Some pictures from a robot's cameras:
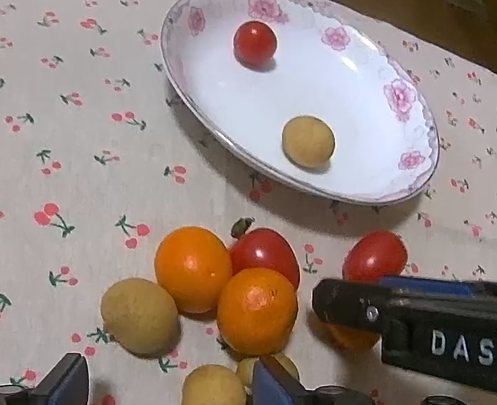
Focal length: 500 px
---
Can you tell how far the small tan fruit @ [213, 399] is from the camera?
about 0.179 metres
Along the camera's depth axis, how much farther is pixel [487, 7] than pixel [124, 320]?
about 0.998 metres
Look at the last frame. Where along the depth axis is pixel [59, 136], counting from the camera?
about 0.243 metres
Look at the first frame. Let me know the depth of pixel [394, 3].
about 1.194 metres
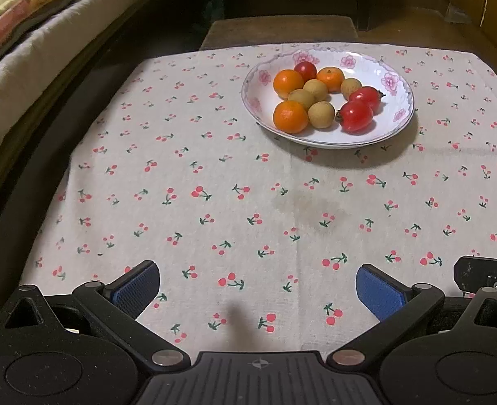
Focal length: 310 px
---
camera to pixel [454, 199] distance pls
about 0.241 metres
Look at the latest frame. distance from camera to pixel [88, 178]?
about 0.300 metres
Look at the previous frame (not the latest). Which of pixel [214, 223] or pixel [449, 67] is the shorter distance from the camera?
pixel [214, 223]
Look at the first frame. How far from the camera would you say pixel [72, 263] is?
about 0.209 metres
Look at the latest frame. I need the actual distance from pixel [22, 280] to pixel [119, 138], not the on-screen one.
about 0.195 metres
